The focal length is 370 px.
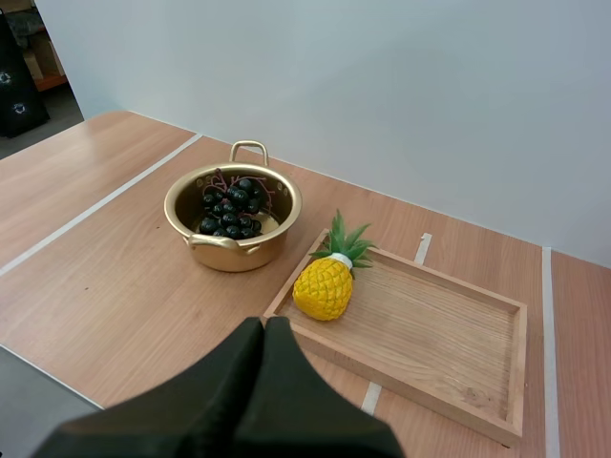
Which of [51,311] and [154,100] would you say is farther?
[154,100]

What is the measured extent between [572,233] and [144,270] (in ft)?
1.88

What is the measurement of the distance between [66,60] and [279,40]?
1.638ft

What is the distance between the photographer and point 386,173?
0.58 m

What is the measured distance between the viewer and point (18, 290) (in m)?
0.42

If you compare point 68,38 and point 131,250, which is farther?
point 68,38

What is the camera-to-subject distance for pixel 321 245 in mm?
478

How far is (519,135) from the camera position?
461mm

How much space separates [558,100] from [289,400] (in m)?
0.49

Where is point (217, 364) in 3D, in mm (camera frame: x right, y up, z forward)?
(-20, -29, 80)

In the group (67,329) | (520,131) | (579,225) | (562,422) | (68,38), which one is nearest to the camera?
(562,422)

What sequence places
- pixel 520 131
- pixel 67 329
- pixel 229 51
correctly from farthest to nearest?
pixel 229 51
pixel 520 131
pixel 67 329

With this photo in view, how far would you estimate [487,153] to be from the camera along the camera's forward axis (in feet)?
1.61

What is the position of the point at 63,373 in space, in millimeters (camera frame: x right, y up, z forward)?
(-237, -137, 356)

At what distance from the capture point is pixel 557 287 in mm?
480

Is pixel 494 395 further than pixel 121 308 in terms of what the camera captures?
No

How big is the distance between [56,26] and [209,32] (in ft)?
1.16

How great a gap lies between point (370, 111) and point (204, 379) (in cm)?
51.1

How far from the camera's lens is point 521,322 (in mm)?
409

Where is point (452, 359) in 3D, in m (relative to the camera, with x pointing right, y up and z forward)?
(0.151, -0.133, 0.386)

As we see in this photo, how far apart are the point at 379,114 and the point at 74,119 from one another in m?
2.36

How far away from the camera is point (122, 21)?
0.62 metres

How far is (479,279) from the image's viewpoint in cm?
48.2
